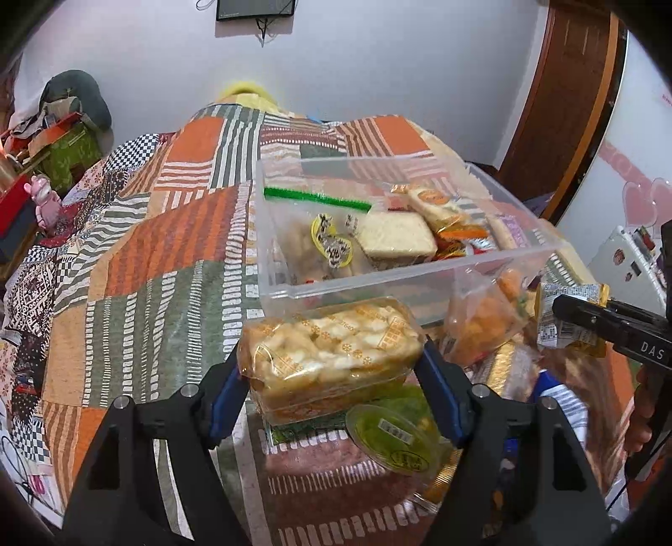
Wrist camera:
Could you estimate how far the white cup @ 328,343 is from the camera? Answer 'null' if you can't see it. null
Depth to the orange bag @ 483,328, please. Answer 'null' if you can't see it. 141 mm
